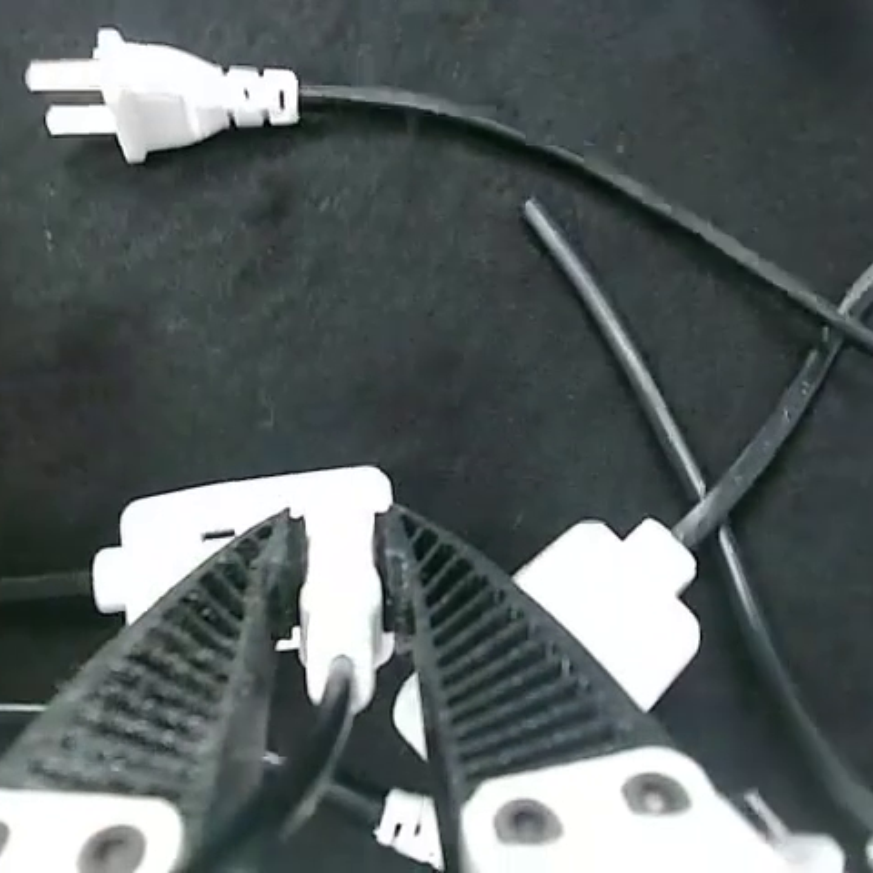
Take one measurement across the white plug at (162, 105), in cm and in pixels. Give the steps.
Actual size ≈ 5.2 cm
Edges: (26, 74), (254, 126)
Size in the image = √((254 - 26)² + (126 - 74)²) = 234 px
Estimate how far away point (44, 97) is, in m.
0.18
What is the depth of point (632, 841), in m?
0.07
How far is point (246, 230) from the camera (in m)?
0.18
